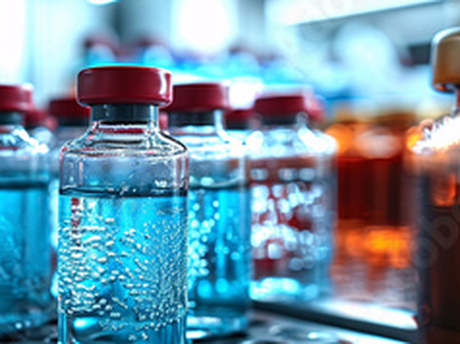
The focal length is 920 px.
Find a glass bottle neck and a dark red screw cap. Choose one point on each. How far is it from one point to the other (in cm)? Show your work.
Glass bottle neck: at (124, 118), depth ≈ 18.7 cm
Dark red screw cap: at (124, 86), depth ≈ 18.1 cm
Offset across the image ≈ 0.6 cm
Depth offset = 18.7 − 18.1 = 0.6 cm
Straight-line distance = √(offset across the image² + depth offset²) = √(0.6² + 0.6²) = 0.8 cm
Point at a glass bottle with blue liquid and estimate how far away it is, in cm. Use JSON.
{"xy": [124, 232], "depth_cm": 19.0}
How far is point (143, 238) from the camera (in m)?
0.190
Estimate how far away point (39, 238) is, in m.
0.241
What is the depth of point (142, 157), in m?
0.190
